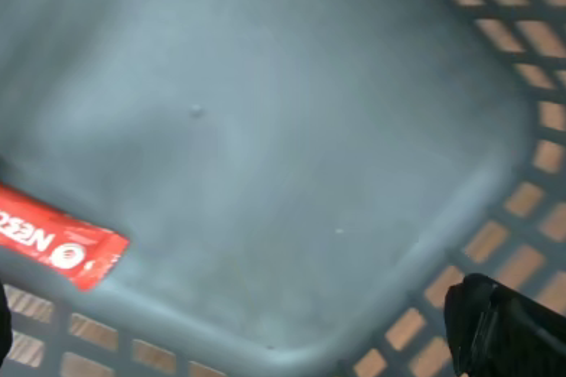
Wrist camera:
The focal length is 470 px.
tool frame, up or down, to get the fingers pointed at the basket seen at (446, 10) up
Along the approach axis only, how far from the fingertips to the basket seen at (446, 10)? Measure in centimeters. 15.4cm
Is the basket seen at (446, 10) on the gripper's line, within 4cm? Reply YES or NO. NO
